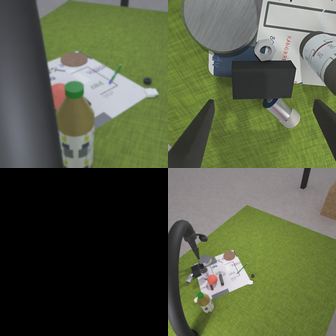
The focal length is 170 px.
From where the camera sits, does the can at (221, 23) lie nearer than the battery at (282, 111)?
yes
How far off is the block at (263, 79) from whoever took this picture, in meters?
approximately 0.231 metres
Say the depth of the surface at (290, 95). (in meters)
approximately 0.249 metres
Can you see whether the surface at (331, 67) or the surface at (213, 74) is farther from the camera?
the surface at (213, 74)
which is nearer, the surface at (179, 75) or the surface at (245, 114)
the surface at (179, 75)
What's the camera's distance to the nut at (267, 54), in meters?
approximately 0.237 metres
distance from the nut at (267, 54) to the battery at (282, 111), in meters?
approximately 0.090 metres
